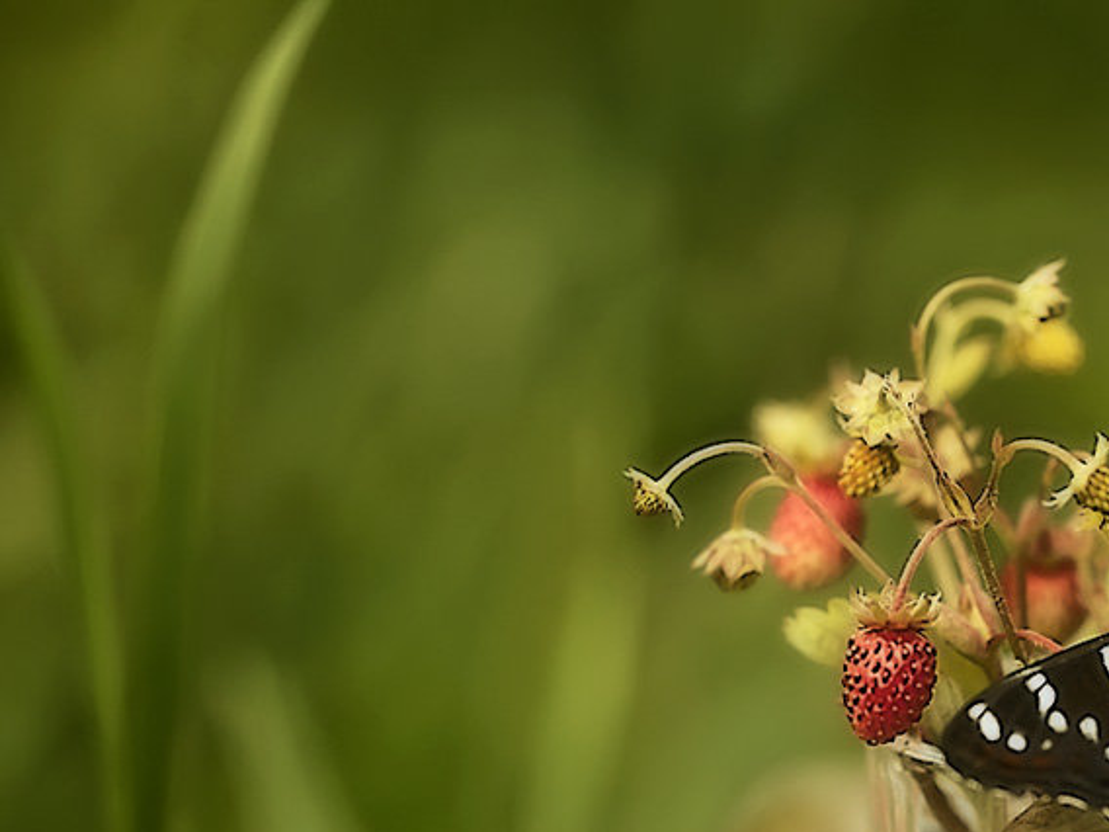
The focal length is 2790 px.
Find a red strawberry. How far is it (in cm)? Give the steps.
Pixel: (813, 536)
Opposite edges: (791, 586), (834, 479)
Size in pixels = √((834 − 791)² + (586 − 479)²) = 115 px
Real size ≈ 1.3 cm
Distance from the camera = focal length × real size / size in pixels = 2790 × 1.3 / 115 = 31.5 cm
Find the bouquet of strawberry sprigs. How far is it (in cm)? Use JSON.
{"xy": [988, 622], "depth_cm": 31.0}
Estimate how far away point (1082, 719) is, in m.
0.282
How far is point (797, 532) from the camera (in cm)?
31.8
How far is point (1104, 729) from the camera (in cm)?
28.2
